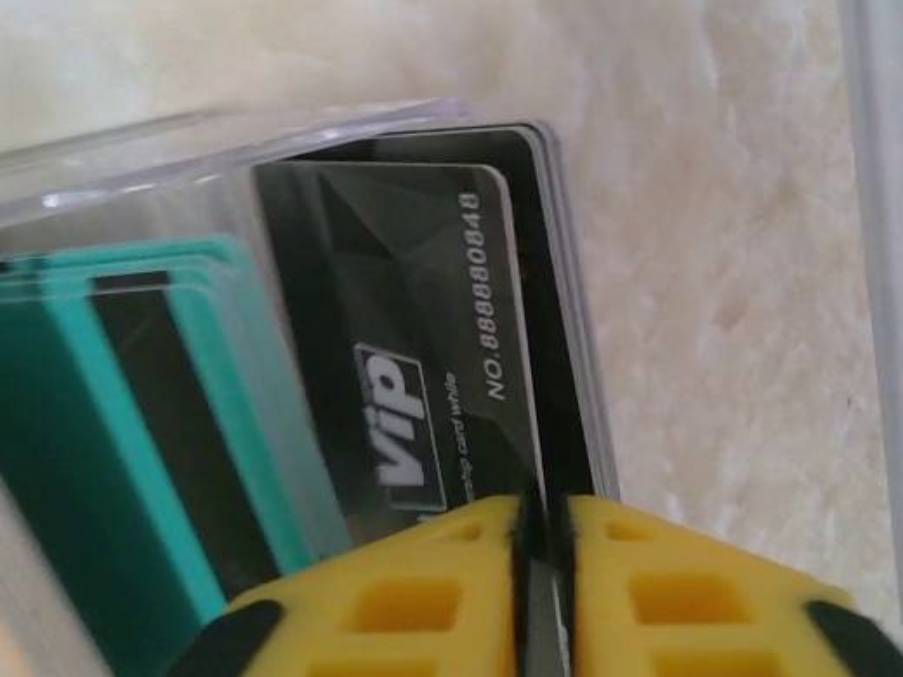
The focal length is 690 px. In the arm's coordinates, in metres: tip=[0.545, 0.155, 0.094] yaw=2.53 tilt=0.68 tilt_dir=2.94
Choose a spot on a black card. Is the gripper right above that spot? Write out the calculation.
Black card: at (403, 316)
Where the gripper would land: (544, 527)
Offset right in the image ≈ -0.010 m
Offset up in the image ≈ 0.027 m
Image right, in the arm's axes = (cos(yaw), sin(yaw)) = (cos(2.53), sin(2.53)) = (-0.819, 0.574)
Image up, in the arm's axes = (-sin(yaw), cos(yaw)) = (-0.574, -0.819)
Move = offset right × image right + offset up × image up = -0.010 × (-0.819, 0.574) + 0.027 × (-0.574, -0.819) = (-0.007, -0.028) m
Target = tip + move = (0.545, 0.155) + (-0.007, -0.028) = (0.538, 0.127) m
Length of the move = √((-0.007)² + (-0.028)²) = 0.029 m
Lined up (within 0.02 m)? 0.029 ≥ 0.02, so no
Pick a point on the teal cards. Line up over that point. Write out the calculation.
Teal cards: at (91, 419)
Where the gripper would land: (544, 527)
Offset right in the image ≈ -0.049 m
Offset up in the image ≈ 0.017 m
Image right, in the arm's axes = (cos(yaw), sin(yaw)) = (cos(2.53), sin(2.53)) = (-0.819, 0.574)
Image up, in the arm's axes = (-sin(yaw), cos(yaw)) = (-0.574, -0.819)
Move = offset right × image right + offset up × image up = -0.049 × (-0.819, 0.574) + 0.017 × (-0.574, -0.819) = (0.030, -0.042) m
Target = tip + move = (0.545, 0.155) + (0.030, -0.042) = (0.575, 0.113) m
Length of the move = √(0.030² + (-0.042)²) = 0.052 m
Already lined up (within 0.02 m)? 0.052 ≥ 0.02, so no
